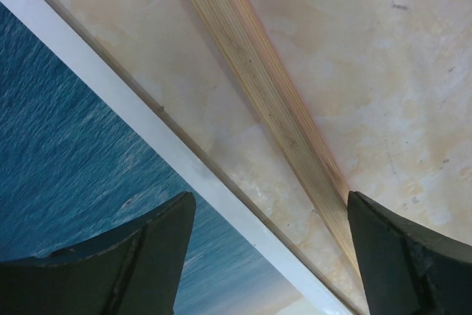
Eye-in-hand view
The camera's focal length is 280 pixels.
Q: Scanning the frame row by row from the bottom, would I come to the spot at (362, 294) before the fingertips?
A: Yes.
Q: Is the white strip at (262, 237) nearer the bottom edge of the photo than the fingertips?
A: Yes.
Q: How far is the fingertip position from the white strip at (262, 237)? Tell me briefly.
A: Approximately 0.047 metres.
